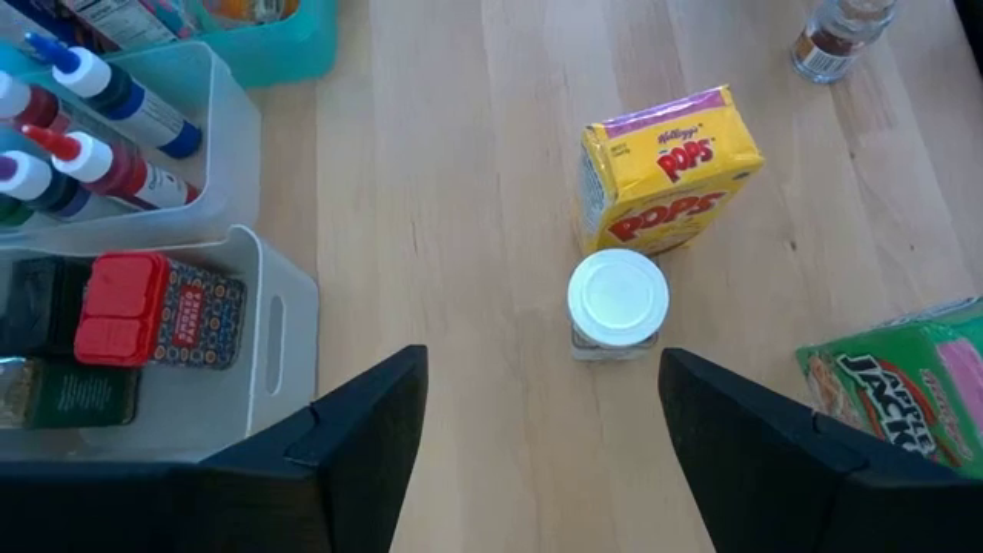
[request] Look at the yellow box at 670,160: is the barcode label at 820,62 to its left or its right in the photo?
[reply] right
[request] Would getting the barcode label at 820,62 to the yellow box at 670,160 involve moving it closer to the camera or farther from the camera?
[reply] closer
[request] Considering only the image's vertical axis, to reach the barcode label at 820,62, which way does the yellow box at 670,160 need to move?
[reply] up
